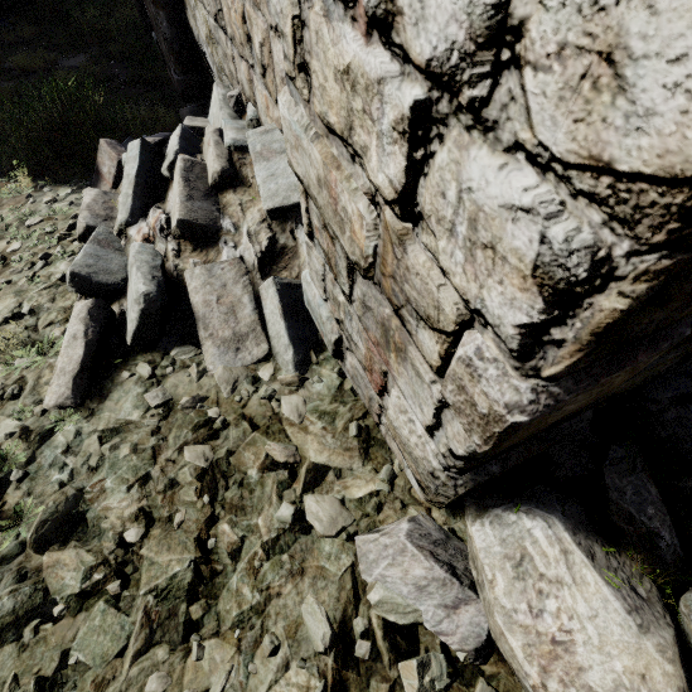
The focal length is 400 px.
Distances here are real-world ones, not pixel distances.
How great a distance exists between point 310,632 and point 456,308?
1308 millimetres

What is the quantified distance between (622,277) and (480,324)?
0.32 m

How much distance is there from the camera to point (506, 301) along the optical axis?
74 cm

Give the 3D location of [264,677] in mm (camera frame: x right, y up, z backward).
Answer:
(-284, -1138, -1394)

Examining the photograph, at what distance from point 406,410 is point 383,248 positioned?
0.64 meters

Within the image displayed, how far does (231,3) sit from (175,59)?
2.37 m

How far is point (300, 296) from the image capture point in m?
2.51

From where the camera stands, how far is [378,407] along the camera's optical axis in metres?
1.89

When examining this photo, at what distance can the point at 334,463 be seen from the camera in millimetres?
1929

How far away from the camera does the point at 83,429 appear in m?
2.07

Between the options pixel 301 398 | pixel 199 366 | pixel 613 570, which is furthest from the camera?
pixel 199 366

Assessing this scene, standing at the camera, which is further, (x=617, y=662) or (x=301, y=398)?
(x=301, y=398)

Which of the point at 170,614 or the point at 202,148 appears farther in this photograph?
the point at 202,148

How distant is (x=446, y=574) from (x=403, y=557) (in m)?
0.16

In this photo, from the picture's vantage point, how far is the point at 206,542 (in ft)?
5.54

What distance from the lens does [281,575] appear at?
5.27 feet

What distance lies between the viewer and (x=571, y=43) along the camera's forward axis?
45cm

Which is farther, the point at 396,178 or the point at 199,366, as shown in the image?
the point at 199,366

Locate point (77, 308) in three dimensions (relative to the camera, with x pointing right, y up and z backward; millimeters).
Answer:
(-1654, 235, -2414)

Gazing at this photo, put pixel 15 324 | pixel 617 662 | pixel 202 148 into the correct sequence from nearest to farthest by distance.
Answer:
pixel 617 662 < pixel 15 324 < pixel 202 148

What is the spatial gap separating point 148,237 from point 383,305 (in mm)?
2263

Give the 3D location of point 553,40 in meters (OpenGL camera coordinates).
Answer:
(0.24, 0.35, -0.47)

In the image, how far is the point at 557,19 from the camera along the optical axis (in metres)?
0.46
